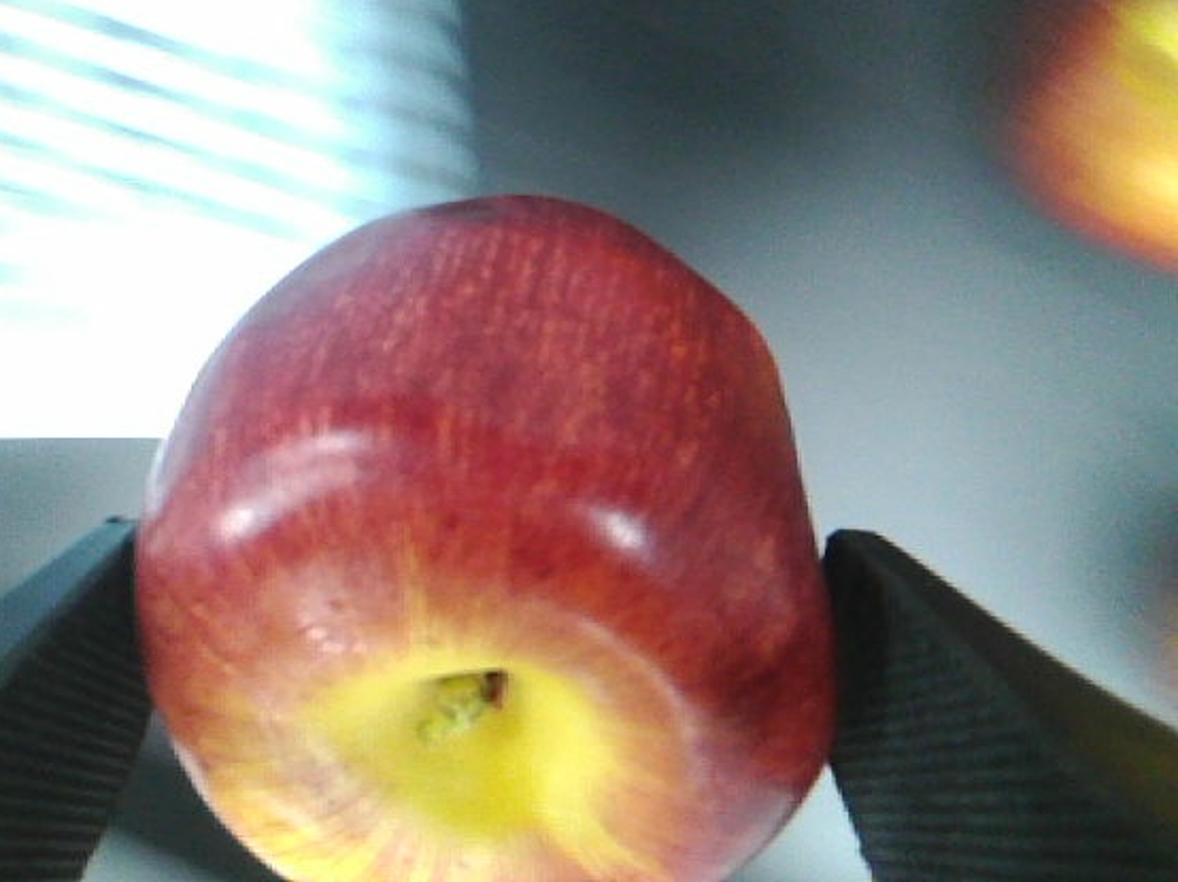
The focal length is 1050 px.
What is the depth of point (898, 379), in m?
0.321
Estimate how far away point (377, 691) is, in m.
0.101
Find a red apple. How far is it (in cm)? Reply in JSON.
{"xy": [498, 415], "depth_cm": 9.6}
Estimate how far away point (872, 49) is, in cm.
31.4
